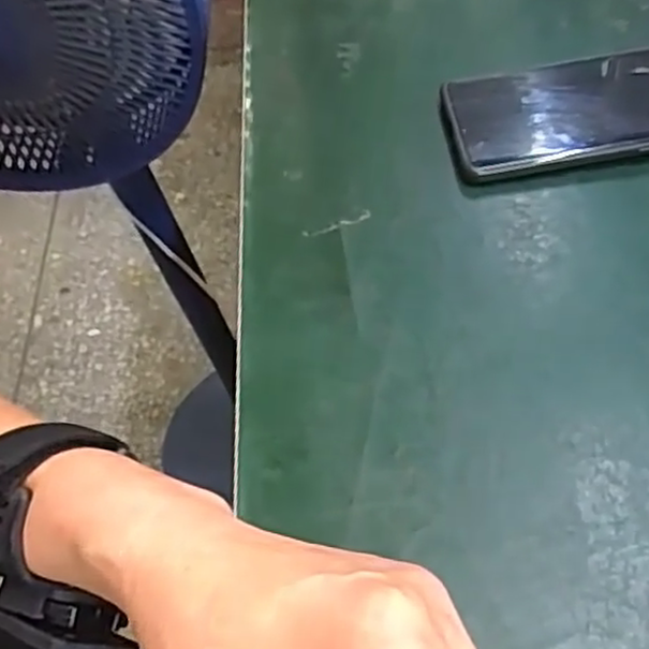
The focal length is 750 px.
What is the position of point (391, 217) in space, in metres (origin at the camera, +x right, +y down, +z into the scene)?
(0.033, -0.051, 0.362)

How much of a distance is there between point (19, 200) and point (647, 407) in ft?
4.715

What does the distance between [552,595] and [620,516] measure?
0.038 metres

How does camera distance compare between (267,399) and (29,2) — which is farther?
(29,2)

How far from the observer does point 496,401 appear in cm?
29.1

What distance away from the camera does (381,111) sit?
1.357 ft

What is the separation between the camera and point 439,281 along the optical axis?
33.5 centimetres

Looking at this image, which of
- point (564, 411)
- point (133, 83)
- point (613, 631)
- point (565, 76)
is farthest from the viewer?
point (133, 83)

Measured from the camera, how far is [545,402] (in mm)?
285

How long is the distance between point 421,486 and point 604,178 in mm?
185

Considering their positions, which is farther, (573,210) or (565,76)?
(565,76)

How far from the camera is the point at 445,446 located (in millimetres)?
282

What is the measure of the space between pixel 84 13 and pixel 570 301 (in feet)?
1.158

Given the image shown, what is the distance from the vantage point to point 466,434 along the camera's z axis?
0.284m

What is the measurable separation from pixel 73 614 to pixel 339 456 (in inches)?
4.20

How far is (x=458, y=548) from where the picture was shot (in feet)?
0.853

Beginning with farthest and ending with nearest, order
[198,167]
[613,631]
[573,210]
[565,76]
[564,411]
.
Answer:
[198,167]
[565,76]
[573,210]
[564,411]
[613,631]

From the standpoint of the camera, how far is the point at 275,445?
296 millimetres

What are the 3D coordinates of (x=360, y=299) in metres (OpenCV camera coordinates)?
(0.018, -0.011, 0.335)

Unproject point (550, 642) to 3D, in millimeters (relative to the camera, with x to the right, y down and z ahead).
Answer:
(75, 105, 235)

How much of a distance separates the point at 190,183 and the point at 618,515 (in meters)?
1.270

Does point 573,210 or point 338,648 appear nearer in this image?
point 338,648

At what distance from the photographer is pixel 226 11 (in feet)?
5.734
